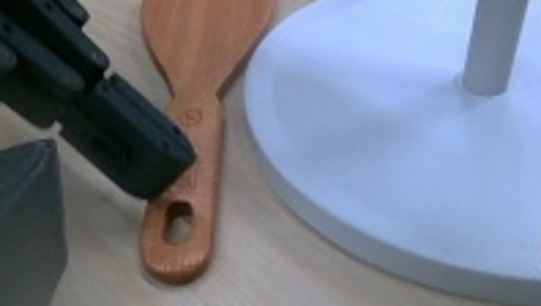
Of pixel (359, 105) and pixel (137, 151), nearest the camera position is pixel (137, 151).
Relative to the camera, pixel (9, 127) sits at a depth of 0.257 m.
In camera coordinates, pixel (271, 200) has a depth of 0.218 m.
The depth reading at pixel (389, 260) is 0.191 m.
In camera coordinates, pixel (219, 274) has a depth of 0.194 m.
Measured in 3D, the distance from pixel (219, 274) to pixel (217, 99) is 0.086 m.
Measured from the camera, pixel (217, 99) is 0.254 m away.
